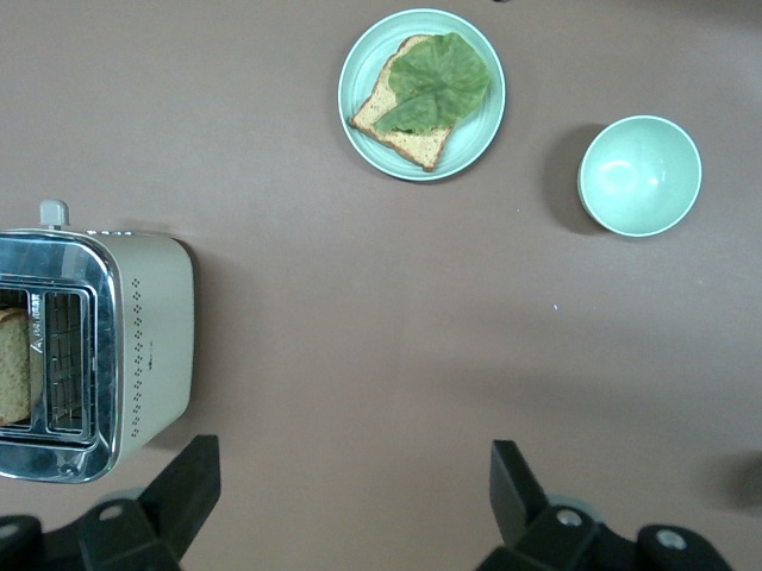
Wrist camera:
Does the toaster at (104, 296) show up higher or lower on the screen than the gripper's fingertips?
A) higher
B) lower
A) higher
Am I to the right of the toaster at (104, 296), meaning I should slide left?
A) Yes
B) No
A) Yes
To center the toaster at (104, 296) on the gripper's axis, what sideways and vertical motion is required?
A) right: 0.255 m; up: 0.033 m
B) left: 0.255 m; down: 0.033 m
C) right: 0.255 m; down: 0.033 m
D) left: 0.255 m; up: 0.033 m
D) left: 0.255 m; up: 0.033 m
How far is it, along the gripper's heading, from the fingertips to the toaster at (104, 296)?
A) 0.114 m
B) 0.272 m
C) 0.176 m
B) 0.272 m
